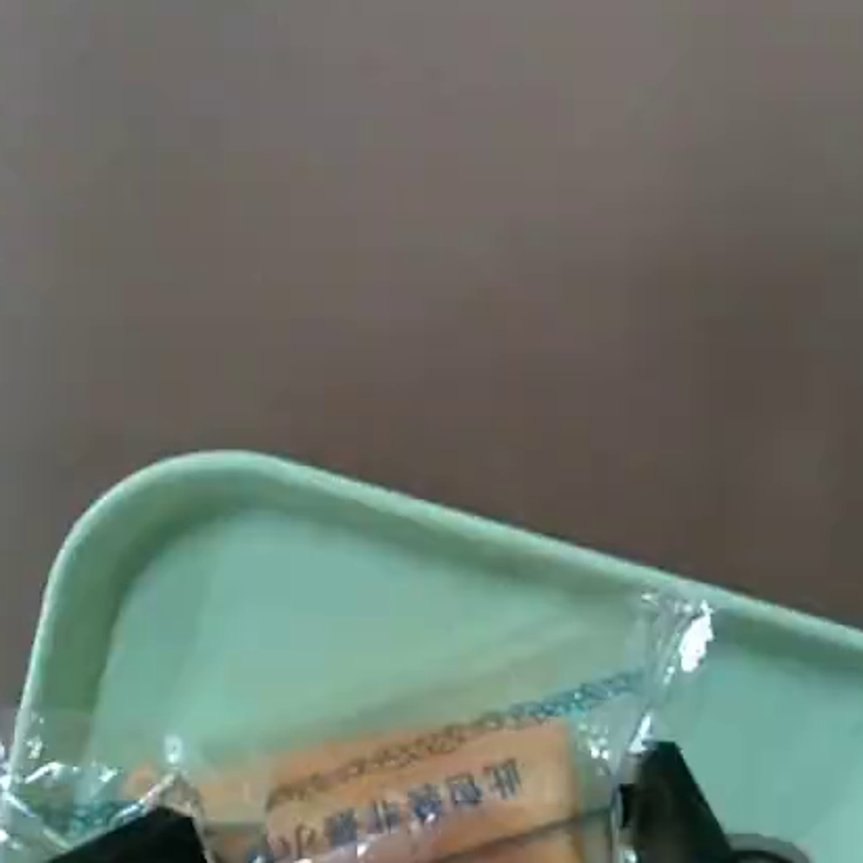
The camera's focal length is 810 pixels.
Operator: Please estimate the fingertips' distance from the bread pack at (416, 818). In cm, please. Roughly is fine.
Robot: 2 cm
